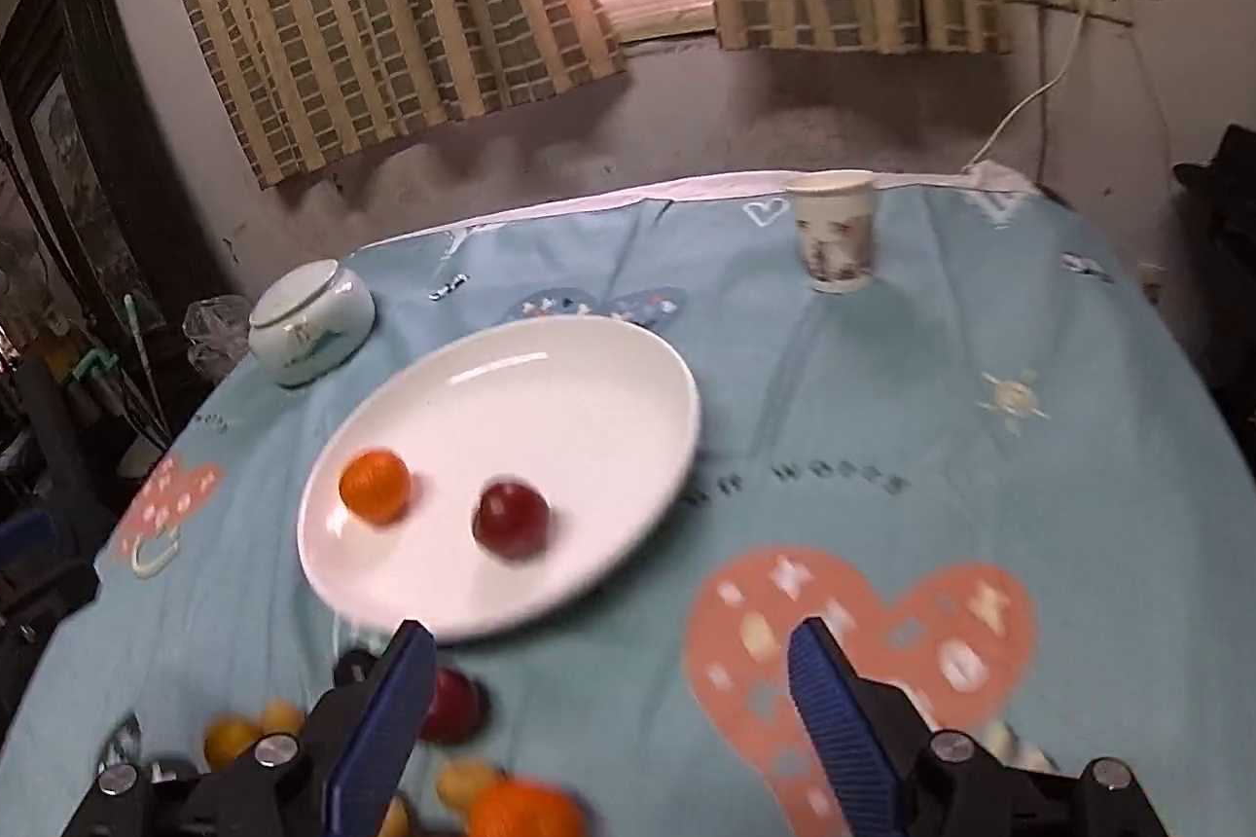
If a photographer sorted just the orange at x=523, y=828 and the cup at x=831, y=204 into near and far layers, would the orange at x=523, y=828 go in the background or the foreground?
the foreground
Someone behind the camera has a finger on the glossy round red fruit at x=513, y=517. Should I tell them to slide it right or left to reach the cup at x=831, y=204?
right
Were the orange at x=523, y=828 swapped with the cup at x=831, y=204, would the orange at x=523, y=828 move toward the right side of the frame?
yes
